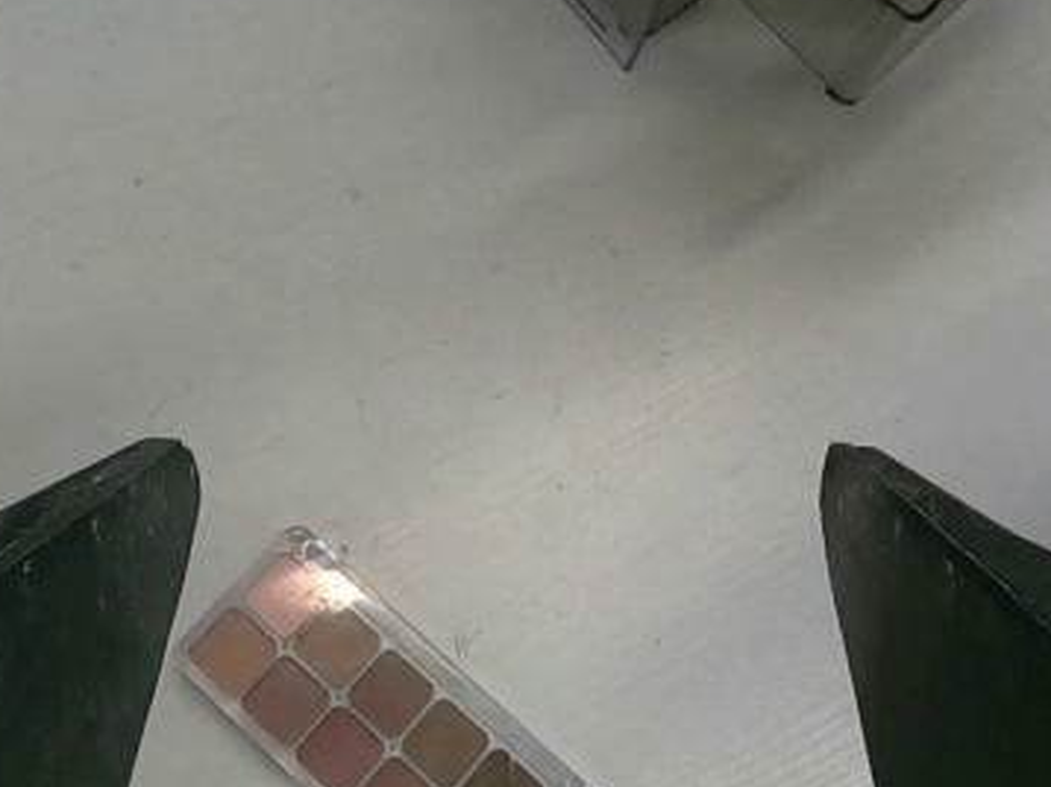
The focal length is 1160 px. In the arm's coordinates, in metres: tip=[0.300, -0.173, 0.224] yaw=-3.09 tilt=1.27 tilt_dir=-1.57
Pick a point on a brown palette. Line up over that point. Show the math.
Brown palette: at (403, 744)
Going straight down, the gripper lands at: (420, 655)
Offset right in the picture: about -0.003 m
Offset up in the picture: about -0.025 m
Picture right, in the arm's axes = (cos(yaw), sin(yaw)) = (cos(-3.09), sin(-3.09)) = (-0.999, -0.052)
Picture up, in the arm's axes = (-sin(yaw), cos(yaw)) = (0.052, -0.999)
Move = offset right * picture right + offset up * picture up = -0.003 * (-0.999, -0.052) + (-0.025) * (0.052, -0.999) = (0.002, 0.025) m
New position = tip + move = (0.300, -0.173) + (0.002, 0.025) = (0.302, -0.148) m
Distance to move = sqrt(0.002^2 + 0.025^2) = 0.025 m
Already lined up (within 0.02 m)? 0.025 >= 0.02, so no
